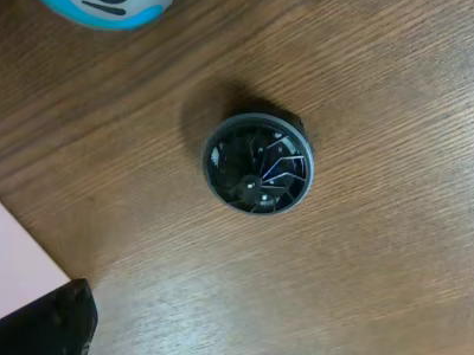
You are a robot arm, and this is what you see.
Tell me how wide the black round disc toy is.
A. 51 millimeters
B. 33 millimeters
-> A. 51 millimeters
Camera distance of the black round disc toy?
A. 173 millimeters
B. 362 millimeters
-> A. 173 millimeters
